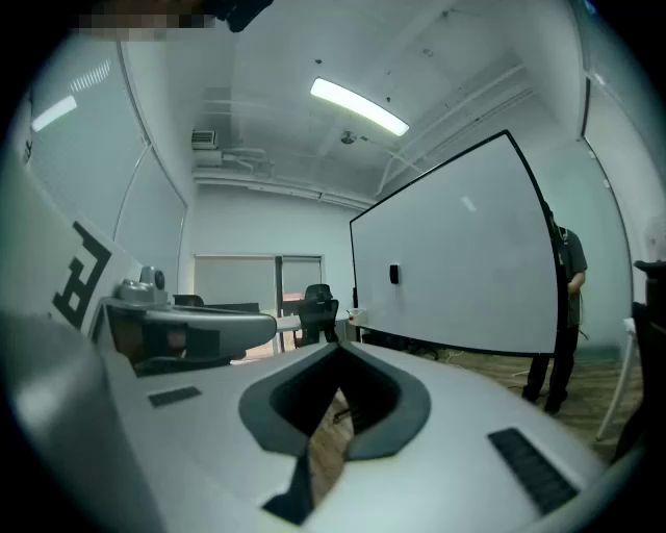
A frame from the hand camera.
Q: Judge whether the eraser located at (393, 275) lies more than 47 centimeters away from the camera.
A: Yes.
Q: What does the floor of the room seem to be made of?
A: Wood or wood-look planks
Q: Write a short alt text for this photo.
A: Fisheye view from a robot gripper of an office with a large whiteboard and a person partly hidden behind it.
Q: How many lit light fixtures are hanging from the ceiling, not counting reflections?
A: One
Q: Check which of point (478, 207) and point (301, 257) is farther from the camera.
A: From the camera's viewpoint, the farther of point (478, 207) and point (301, 257) is point (301, 257).
Q: For this image, determine the depth of point (339, 167). I need it in centimetres.
A: The image puts point (339, 167) at a depth of 271 centimeters.
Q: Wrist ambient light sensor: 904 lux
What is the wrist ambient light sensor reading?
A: 904 lux
Q: What's the 3D distance the eraser located at (393, 275) to point (301, 257) (centimetres)?
A: The actual distance between the eraser located at (393, 275) and point (301, 257) is close to 209 centimeters.
